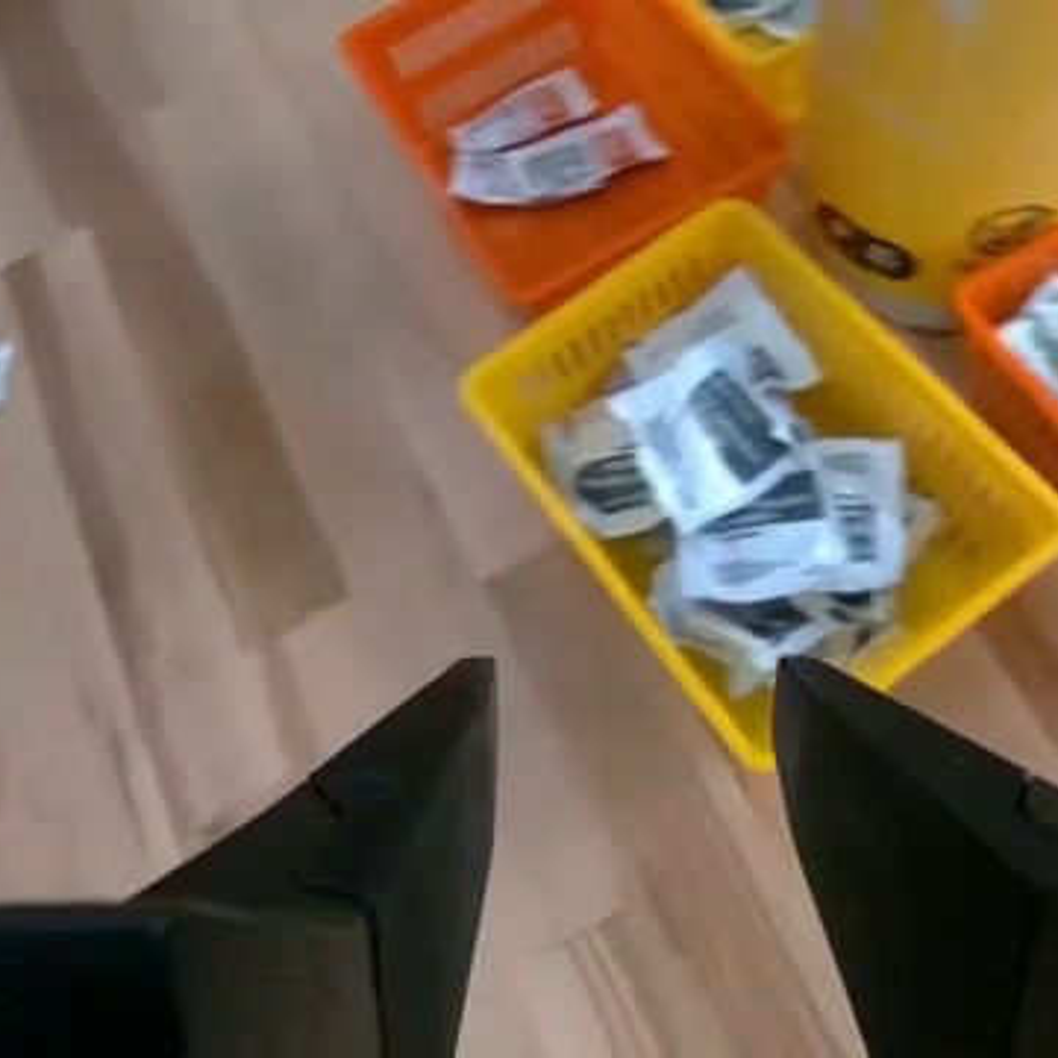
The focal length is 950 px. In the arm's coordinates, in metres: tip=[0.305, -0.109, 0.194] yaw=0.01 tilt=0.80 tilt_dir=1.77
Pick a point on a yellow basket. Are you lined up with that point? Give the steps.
Yellow basket: at (883, 398)
Where the gripper would land if lowered vertically: (720, 854)
Gap right in the image ≈ 0.061 m
Gap up in the image ≈ 0.130 m
Image right, in the arm's axes = (cos(yaw), sin(yaw)) = (cos(0.01), sin(0.01)) = (1.000, 0.010)
Image up, in the arm's axes = (-sin(yaw), cos(yaw)) = (-0.010, 1.000)
Move = gap right · image right + gap up · image up = 0.061 · (1.000, 0.010) + 0.130 · (-0.010, 1.000) = (0.060, 0.131) m
Goal = tip + move = (0.305, -0.109) + (0.060, 0.131) = (0.365, 0.022) m
Length of the move = √(0.060² + 0.131²) = 0.144 m
Lined up (within 0.02 m)? 0.144 ≥ 0.02, so no
